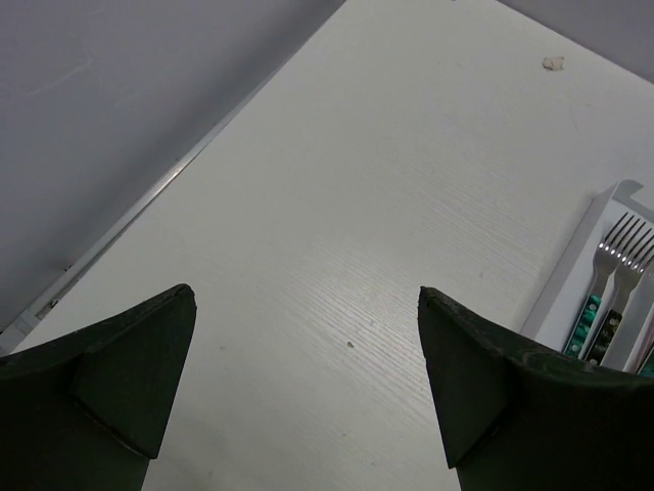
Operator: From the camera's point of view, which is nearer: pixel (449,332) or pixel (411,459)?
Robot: Pixel (449,332).
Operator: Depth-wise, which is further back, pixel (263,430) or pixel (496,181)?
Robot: Pixel (496,181).
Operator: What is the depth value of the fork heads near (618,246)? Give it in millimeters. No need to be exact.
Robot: 419 mm.
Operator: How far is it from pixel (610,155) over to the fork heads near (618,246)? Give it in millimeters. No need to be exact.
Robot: 114 mm.
